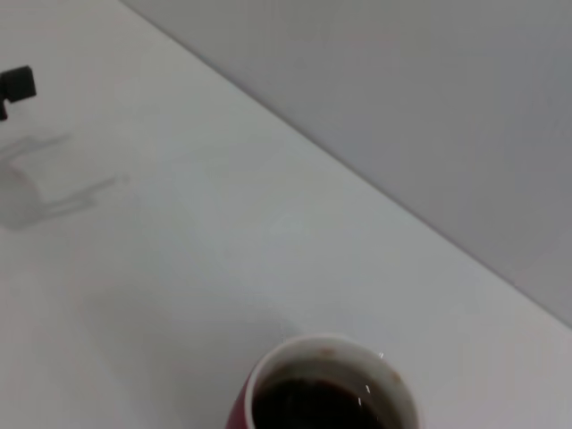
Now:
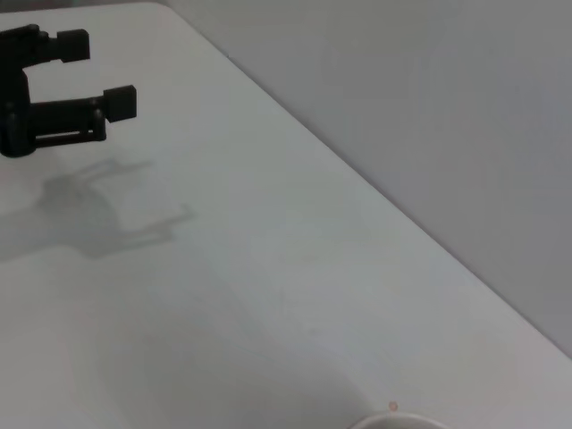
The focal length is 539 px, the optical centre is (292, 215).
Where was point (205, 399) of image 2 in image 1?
[137, 348]
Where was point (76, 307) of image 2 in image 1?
[3, 280]
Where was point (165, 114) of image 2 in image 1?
[82, 87]
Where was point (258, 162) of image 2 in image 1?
[181, 124]
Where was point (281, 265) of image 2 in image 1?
[208, 219]
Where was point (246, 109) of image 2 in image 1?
[165, 74]
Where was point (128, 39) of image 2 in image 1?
[40, 17]
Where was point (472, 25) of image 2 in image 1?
out of view
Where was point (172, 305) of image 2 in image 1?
[100, 267]
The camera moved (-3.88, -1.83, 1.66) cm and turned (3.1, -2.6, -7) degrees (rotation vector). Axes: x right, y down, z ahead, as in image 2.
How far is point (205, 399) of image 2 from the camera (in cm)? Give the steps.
Same point in image 1: (137, 348)
Lens distortion: small
With the camera's turn undone = (137, 348) rotated by (-3.1, 2.6, 7) degrees = (144, 359)
Parallax in x = 144 - 205 = -61 px
Pixels from centre = 144 - 292 = -148 px
Depth = (focal length * move right - pixels from centre * move ahead) / parallax = (539 * (-3.88) - (-148) * 1.66) / (-61) = (-2091.32 - (-245.68)) / (-61) = -1845.64 / (-61) = 30.3 cm
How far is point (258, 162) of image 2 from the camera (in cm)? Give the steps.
Same point in image 1: (181, 124)
Lens distortion: small
With the camera's turn undone = (181, 124) rotated by (-3.1, 2.6, 7) degrees = (217, 143)
Parallax in x = 217 - 258 = -41 px
Pixels from centre = 217 - 292 = -75 px
Depth = (focal length * move right - pixels from centre * move ahead) / parallax = (539 * (-3.88) - (-75) * 1.66) / (-41) = (-2091.32 - (-124.5)) / (-41) = -1966.82 / (-41) = 48.0 cm
